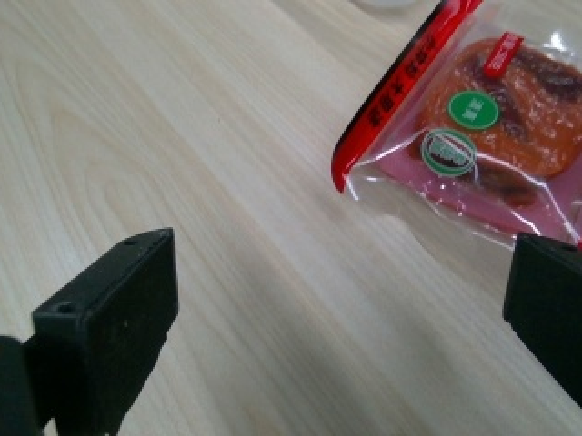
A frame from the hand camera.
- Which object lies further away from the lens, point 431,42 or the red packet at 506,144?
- point 431,42
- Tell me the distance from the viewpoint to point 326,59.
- about 18.1 centimeters
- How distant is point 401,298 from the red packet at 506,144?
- about 6.3 centimeters
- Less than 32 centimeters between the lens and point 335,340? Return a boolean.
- true
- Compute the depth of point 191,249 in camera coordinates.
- about 14.5 centimeters
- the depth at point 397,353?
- about 12.4 centimeters
